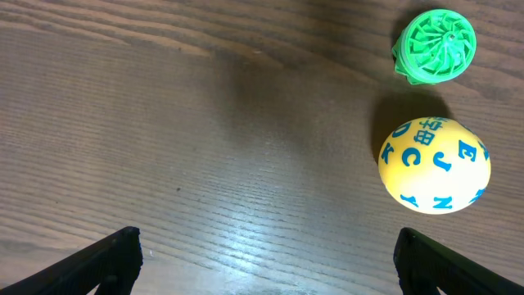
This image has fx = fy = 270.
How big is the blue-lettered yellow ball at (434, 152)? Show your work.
Actual span ≈ 6.2 cm
Endpoints: (434, 117), (434, 213)
Span in the image = 213 - 117 = 96 px
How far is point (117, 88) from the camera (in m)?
0.231
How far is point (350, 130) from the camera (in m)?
0.220
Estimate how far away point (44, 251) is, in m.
0.241
